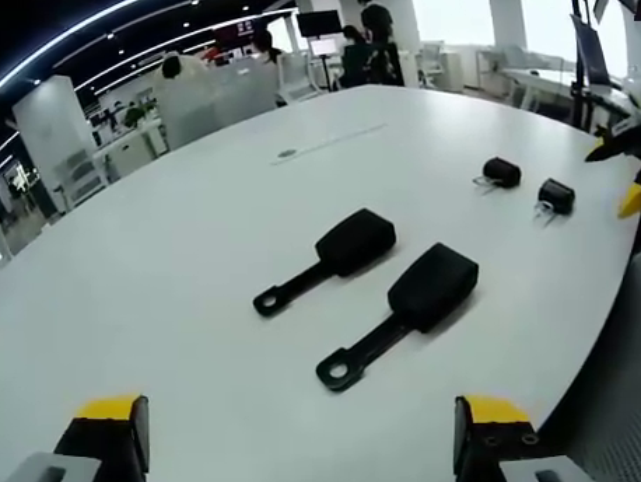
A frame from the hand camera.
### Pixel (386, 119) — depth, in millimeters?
680mm

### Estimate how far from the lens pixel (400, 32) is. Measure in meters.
3.886m

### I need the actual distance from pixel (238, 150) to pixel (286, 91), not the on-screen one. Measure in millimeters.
2175mm

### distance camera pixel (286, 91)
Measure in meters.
2.541m

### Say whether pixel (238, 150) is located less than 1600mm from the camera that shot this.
Yes

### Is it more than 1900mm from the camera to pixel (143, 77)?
Yes

